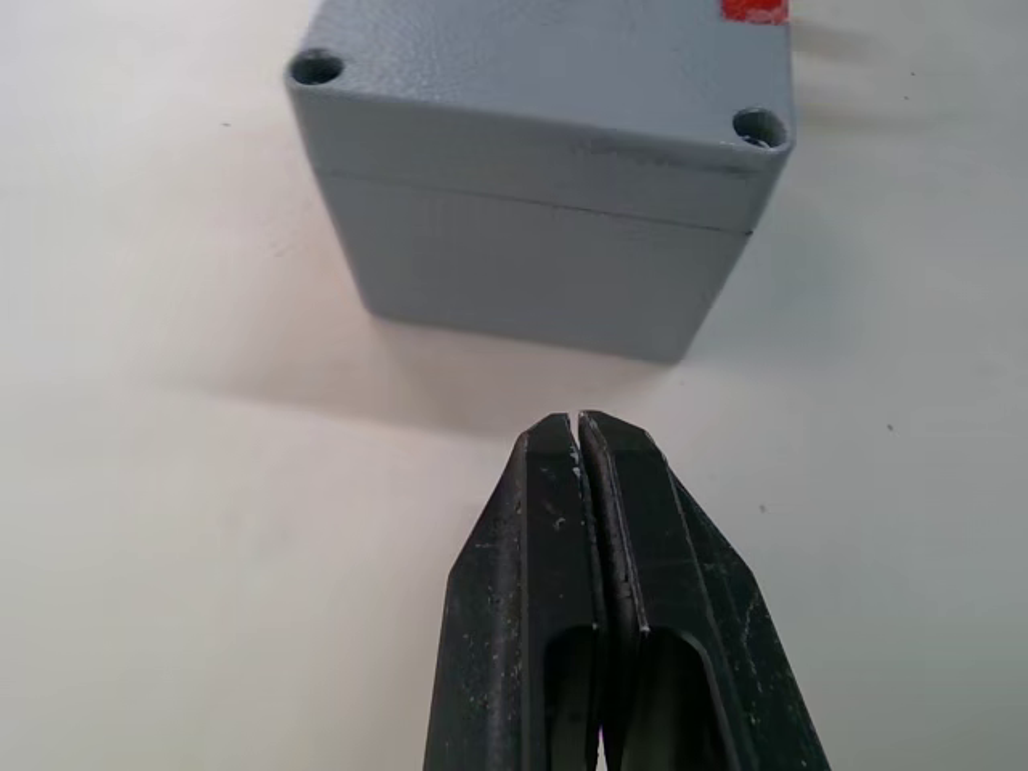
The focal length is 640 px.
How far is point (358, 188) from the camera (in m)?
0.104
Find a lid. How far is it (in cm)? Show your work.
Location: (546, 73)
Edges: (301, 55), (793, 125)
Size in pixels = sqrt((793 - 301)^2 + (125 - 55)^2) = 497 px
Actual size: about 7.2 cm
Depth = focal length * actual size / size in pixels = 640 * 7.2 / 497 = 9.3 cm
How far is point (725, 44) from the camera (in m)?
0.096
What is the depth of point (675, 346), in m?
0.130
